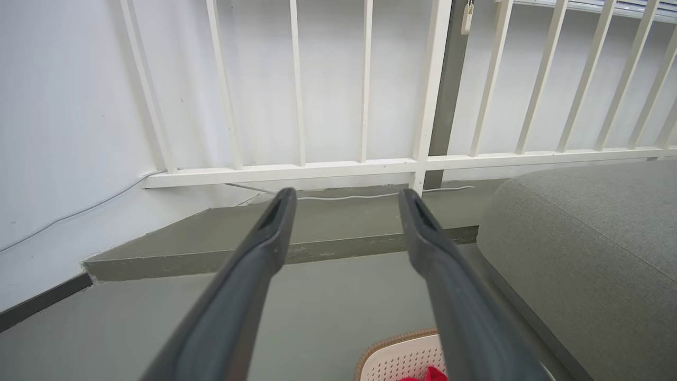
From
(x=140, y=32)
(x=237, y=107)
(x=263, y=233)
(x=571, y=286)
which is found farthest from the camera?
(x=237, y=107)

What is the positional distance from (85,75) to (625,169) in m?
1.248

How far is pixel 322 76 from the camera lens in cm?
92.1

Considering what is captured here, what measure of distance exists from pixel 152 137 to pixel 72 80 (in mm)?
208

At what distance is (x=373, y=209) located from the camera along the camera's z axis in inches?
36.20

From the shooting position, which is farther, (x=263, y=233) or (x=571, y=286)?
(x=571, y=286)

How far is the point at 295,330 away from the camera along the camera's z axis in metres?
0.587

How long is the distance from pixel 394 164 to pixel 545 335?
550mm

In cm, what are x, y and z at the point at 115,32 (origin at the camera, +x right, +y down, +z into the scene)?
(-52.1, -35.3, 57.7)

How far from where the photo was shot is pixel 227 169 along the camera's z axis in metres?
0.769

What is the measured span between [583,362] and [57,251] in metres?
1.145

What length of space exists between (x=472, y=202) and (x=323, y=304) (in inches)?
26.03

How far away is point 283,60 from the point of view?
876 mm

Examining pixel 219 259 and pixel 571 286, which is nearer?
pixel 571 286

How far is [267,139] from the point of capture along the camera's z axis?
982 mm

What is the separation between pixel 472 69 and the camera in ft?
3.164

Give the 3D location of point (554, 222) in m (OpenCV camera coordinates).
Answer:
(0.413, 0.077, 0.478)

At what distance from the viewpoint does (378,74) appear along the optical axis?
3.118 ft

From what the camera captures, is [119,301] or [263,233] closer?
[263,233]

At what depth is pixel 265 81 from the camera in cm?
89.4

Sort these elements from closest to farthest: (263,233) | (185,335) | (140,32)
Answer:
(185,335) < (263,233) < (140,32)

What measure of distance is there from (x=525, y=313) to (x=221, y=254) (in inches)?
30.13

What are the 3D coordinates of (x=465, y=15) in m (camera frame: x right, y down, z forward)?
(0.385, -0.502, 0.760)
